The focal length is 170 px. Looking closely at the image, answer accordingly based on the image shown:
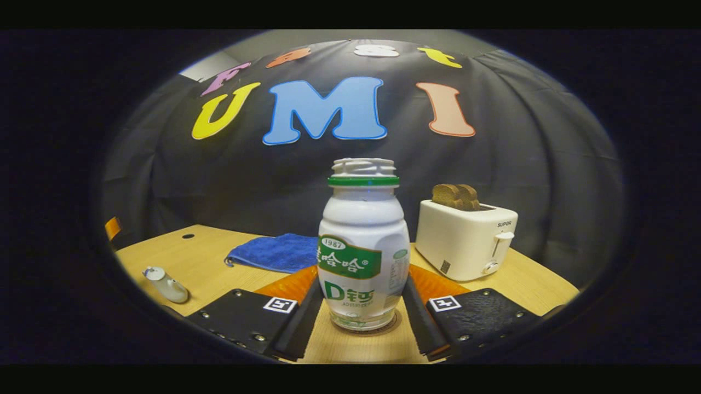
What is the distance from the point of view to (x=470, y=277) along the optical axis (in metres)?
0.208

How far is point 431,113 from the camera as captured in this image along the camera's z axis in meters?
0.351

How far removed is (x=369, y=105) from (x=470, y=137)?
13.15 inches

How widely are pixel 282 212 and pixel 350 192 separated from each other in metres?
0.423

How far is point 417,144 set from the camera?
38.6 cm

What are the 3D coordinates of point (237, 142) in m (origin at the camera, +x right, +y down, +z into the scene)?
(-0.374, -0.257, 0.396)

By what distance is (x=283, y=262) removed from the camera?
0.302 meters

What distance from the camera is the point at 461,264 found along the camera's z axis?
21.9cm

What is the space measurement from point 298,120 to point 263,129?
118 millimetres

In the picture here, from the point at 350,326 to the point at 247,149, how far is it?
21.79 inches

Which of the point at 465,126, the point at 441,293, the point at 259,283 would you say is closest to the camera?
the point at 441,293

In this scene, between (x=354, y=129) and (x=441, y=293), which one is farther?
(x=354, y=129)

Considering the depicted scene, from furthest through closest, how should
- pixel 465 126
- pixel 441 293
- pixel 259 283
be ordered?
pixel 465 126 > pixel 259 283 > pixel 441 293

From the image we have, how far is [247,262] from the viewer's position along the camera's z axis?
284 mm

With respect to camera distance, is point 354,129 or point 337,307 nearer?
point 337,307

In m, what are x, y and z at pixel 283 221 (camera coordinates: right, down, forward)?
(-0.201, 0.040, 0.470)

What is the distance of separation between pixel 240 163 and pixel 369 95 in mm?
460

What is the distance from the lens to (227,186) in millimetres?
453

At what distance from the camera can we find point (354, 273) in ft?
0.289

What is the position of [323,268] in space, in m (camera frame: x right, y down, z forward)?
(-0.017, 0.042, 0.098)

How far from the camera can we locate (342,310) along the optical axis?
0.102 metres

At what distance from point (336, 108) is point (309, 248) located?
0.417m

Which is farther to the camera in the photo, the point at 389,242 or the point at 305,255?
the point at 305,255
